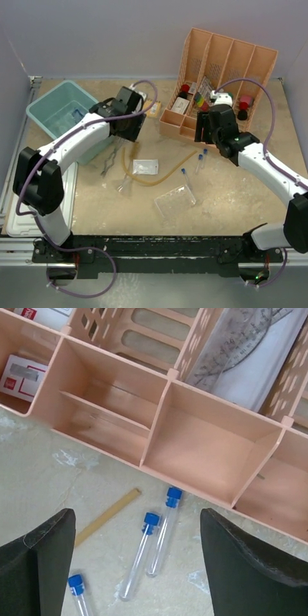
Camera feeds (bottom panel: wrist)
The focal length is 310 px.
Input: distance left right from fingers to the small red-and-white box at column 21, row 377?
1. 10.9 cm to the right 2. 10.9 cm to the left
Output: 2.
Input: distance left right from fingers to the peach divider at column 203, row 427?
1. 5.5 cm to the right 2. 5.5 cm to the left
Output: 1.
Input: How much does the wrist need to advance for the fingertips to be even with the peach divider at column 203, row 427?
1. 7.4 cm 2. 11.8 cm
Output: 2.
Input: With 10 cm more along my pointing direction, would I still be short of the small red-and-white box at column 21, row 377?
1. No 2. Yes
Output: 2.
